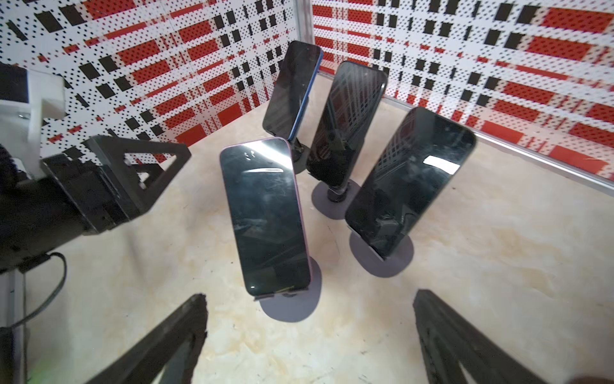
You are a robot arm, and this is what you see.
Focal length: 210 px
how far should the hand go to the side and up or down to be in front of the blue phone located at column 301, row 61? left: 0.4 inches / up: 4.0 inches
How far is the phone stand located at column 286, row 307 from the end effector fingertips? 7.9 inches
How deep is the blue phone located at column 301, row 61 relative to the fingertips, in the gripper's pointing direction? 13.2 inches
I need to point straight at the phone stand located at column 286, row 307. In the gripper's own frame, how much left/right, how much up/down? left: 1.1 inches / down: 6.3 inches
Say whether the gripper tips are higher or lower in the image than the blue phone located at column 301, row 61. lower
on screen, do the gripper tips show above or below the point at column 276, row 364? above
